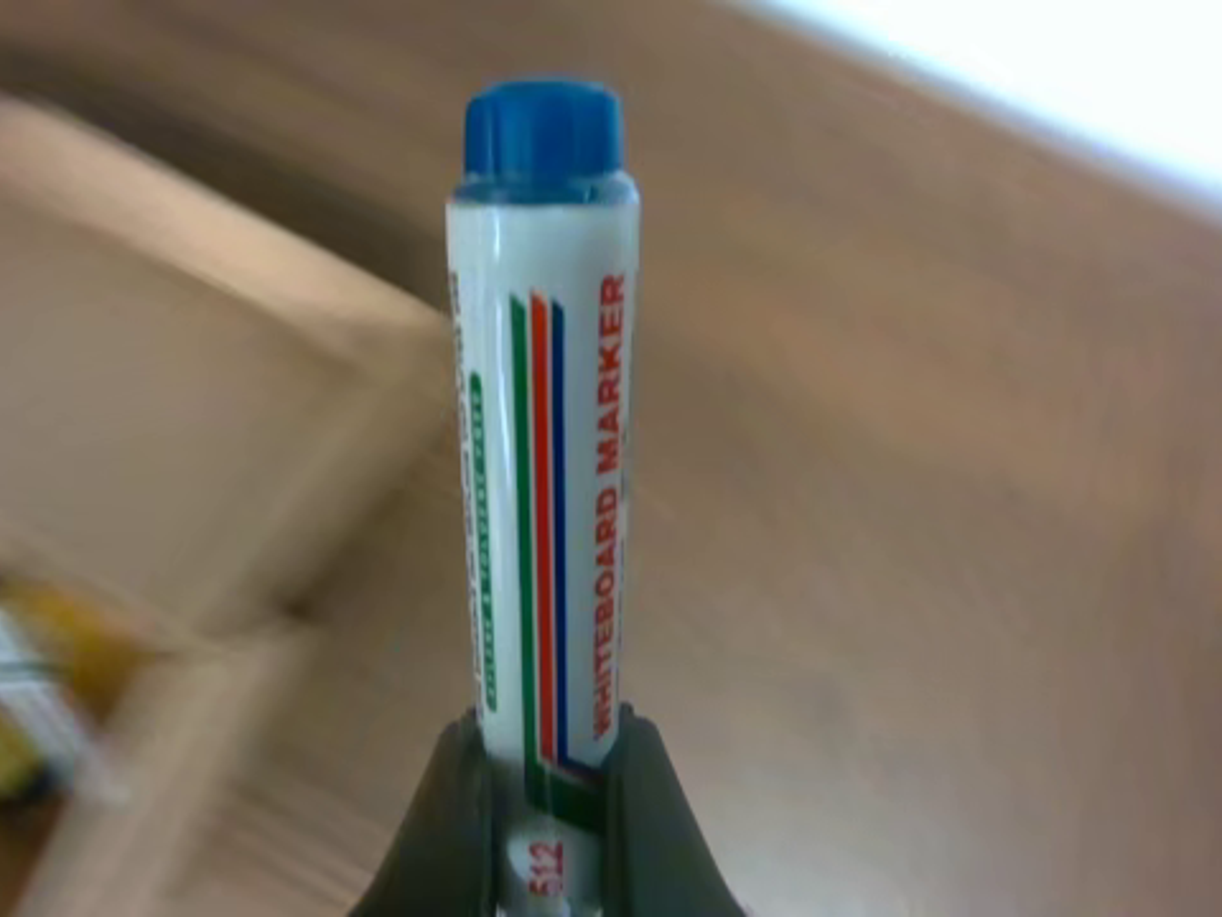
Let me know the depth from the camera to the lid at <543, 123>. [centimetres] The camera is 6.2 cm from the lid at <543, 123>.
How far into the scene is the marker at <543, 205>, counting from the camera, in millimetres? 61 mm.
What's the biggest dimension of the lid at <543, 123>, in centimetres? Around 1.2 cm, longest side.
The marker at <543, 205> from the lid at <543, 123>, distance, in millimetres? About 6 mm, straight-line.
